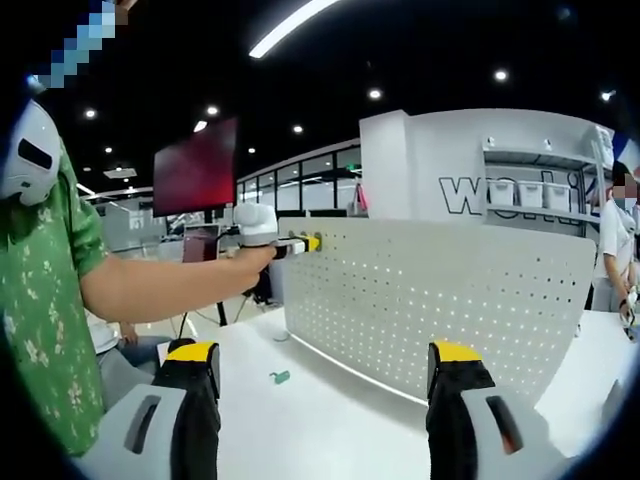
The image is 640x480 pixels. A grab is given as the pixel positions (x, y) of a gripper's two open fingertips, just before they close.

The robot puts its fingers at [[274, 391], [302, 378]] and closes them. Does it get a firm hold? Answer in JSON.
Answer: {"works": false, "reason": "misses"}

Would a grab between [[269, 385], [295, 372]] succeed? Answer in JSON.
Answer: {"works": true}

